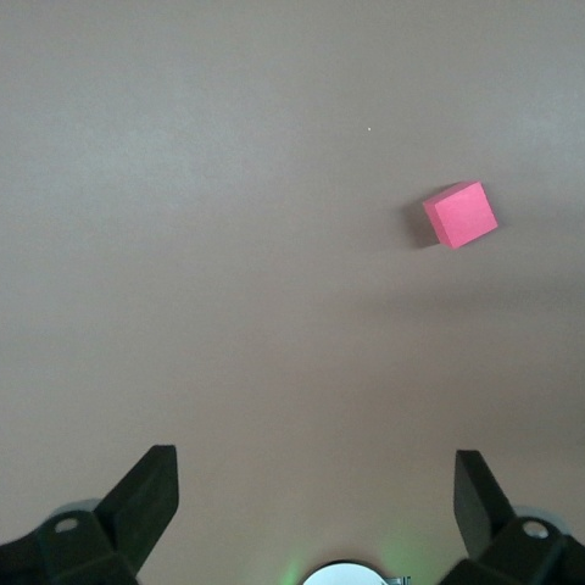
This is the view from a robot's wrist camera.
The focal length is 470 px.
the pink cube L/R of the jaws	right
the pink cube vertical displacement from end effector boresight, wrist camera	up: 12.7 cm
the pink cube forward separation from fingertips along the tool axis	40.0 cm
